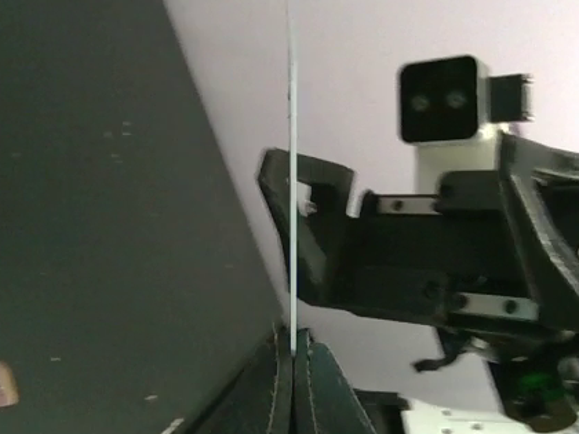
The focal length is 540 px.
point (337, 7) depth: 74.8 cm
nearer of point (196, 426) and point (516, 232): point (516, 232)
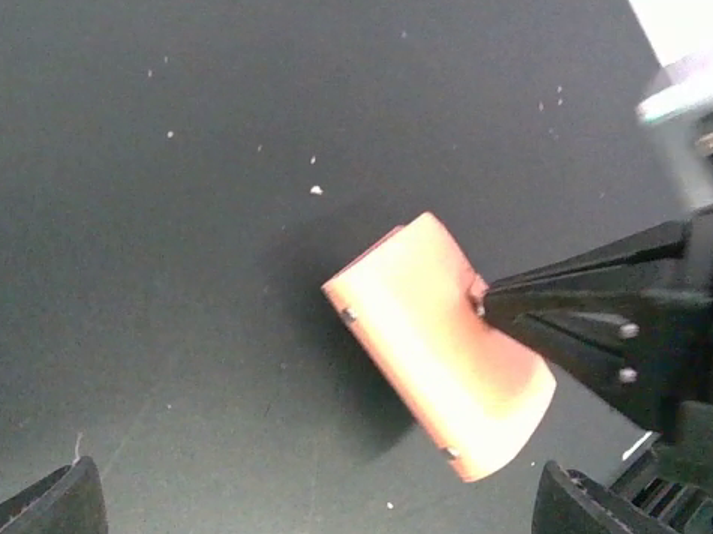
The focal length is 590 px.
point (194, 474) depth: 22.5 cm
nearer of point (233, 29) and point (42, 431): point (42, 431)
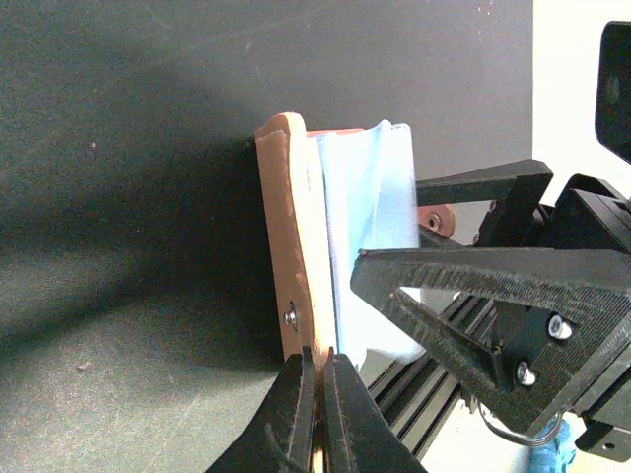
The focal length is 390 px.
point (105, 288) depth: 10.9 cm
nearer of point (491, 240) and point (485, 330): point (491, 240)
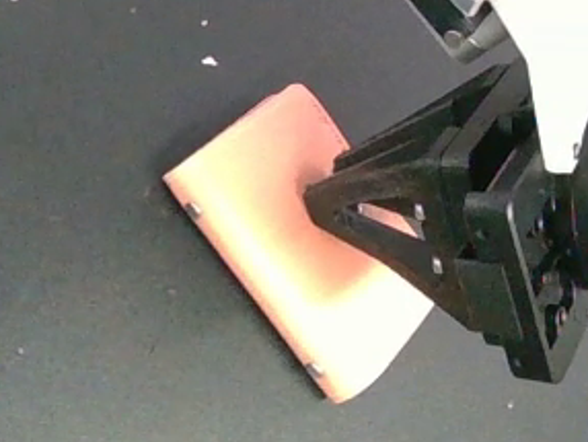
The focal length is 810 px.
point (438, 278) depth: 26.6 cm
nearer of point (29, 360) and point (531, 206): point (531, 206)
